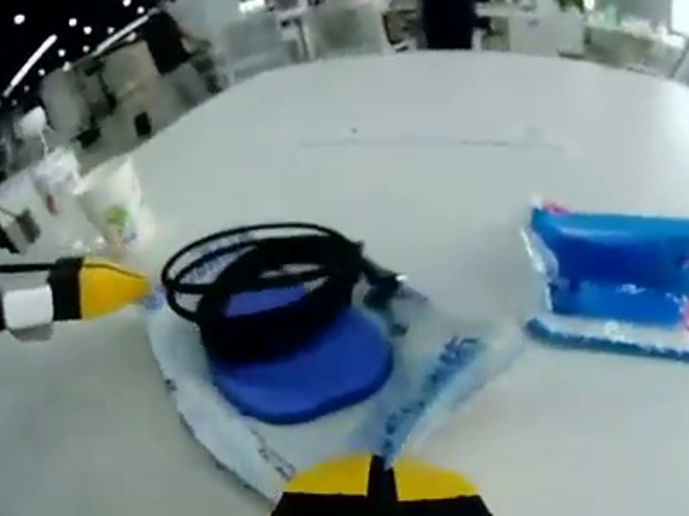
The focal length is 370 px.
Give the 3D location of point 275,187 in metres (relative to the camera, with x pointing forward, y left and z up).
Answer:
(0.335, 0.065, 0.067)

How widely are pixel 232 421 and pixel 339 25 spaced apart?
238.4cm

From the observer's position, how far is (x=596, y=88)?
1.543 feet

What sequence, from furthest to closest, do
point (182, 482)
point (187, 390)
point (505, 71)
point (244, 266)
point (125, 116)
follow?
point (125, 116) > point (505, 71) > point (244, 266) > point (187, 390) > point (182, 482)

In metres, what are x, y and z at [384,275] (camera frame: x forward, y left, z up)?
(0.193, -0.021, -0.009)

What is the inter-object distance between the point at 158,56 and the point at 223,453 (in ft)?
12.29

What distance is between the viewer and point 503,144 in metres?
0.33

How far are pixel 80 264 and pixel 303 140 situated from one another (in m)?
0.30

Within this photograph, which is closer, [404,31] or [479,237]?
[479,237]

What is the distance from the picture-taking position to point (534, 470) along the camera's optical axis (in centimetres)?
11.1

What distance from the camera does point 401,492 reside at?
0.08 meters

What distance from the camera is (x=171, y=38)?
2644 mm

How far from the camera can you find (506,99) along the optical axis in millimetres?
435

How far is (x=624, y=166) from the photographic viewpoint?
266 mm

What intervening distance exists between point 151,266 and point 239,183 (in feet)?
0.41

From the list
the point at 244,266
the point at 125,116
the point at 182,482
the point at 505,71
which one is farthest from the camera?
the point at 125,116

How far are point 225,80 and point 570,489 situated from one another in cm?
305.1

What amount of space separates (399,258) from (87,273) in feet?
0.63

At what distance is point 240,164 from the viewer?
0.40 metres

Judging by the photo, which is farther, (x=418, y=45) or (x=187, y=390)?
(x=418, y=45)

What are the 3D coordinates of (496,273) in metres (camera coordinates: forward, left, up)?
(0.197, -0.087, -0.008)

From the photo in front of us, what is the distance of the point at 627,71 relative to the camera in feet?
1.98

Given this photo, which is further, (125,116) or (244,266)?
(125,116)
